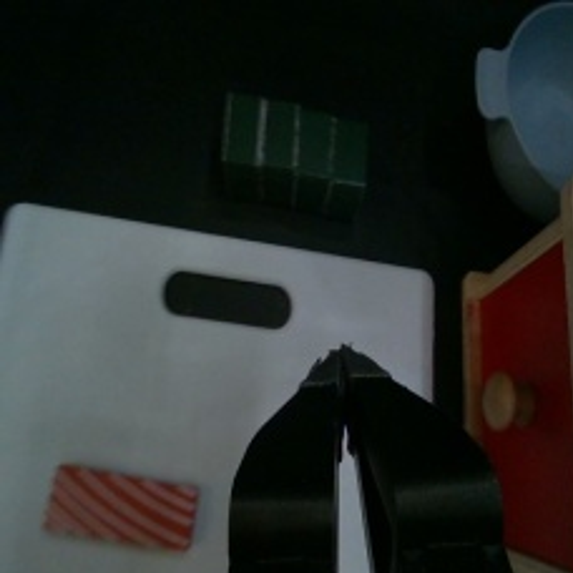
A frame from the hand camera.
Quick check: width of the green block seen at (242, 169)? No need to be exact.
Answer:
About 2 cm
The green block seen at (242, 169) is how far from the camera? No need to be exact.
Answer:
About 23 cm
